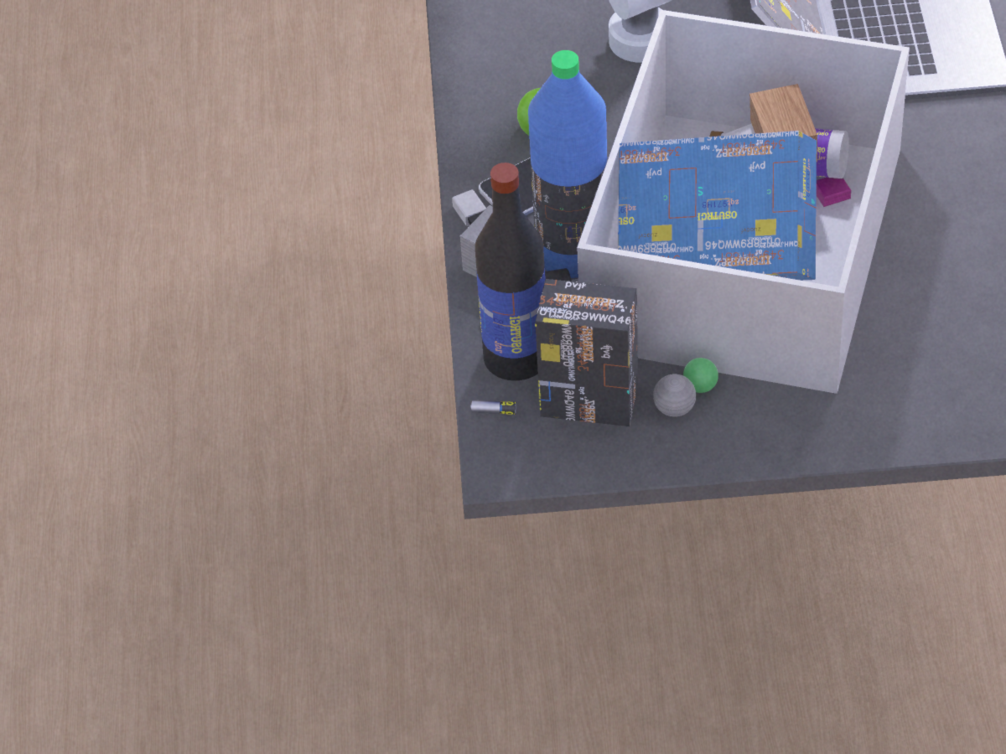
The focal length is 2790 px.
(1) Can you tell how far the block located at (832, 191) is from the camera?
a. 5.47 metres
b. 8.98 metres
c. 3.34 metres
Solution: c
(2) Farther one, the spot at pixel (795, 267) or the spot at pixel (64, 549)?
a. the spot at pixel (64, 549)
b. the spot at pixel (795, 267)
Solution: a
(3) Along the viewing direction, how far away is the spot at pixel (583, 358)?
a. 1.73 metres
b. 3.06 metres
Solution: b
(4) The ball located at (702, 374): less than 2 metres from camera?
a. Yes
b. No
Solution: b
